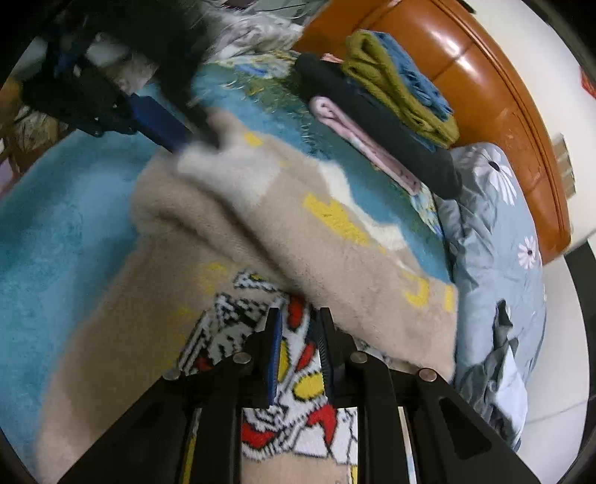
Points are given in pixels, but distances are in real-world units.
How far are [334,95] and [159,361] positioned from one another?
41.0cm

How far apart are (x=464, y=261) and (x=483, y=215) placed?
171 millimetres

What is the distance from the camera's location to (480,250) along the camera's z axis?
372 millimetres

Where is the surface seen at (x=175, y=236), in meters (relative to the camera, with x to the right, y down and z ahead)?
(-0.081, -0.012, 0.139)

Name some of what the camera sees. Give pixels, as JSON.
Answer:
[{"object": "grey-blue floral quilt", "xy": [495, 260]}, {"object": "blue bedspread", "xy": [56, 231]}, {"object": "beige fuzzy sweater", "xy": [328, 242]}, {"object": "orange wooden headboard", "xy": [484, 75]}]

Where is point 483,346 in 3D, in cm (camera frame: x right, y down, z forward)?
(32.1, 15.7, 27.2)

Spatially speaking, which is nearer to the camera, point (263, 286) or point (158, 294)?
point (158, 294)

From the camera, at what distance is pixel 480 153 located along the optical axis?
46.2cm

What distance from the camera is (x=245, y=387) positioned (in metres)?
0.06

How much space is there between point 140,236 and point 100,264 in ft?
0.12

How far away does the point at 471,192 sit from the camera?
1.448 feet

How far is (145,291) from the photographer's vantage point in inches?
4.68

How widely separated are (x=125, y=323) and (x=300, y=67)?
409 mm

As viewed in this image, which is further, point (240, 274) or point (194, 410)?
point (240, 274)

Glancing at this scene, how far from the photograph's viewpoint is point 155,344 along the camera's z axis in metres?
0.11

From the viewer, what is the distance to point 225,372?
6.7 centimetres

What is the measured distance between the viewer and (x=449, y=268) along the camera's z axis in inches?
15.29

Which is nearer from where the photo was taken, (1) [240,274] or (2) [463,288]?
(1) [240,274]
